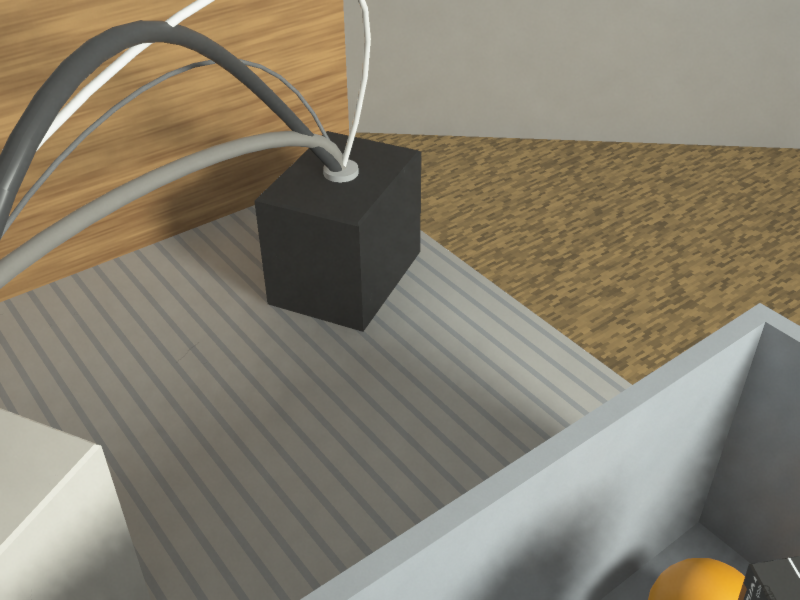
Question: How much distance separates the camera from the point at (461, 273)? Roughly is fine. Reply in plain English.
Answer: Approximately 30 inches.

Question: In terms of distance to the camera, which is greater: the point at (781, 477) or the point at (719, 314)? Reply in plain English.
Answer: My answer is the point at (719, 314).

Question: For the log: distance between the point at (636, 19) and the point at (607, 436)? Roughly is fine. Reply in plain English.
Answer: The distance is about 95 inches.

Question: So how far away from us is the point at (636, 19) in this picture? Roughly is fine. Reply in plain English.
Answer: It's about 101 inches away.

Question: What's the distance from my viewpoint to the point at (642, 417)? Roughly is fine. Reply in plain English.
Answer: About 17 inches from the camera.

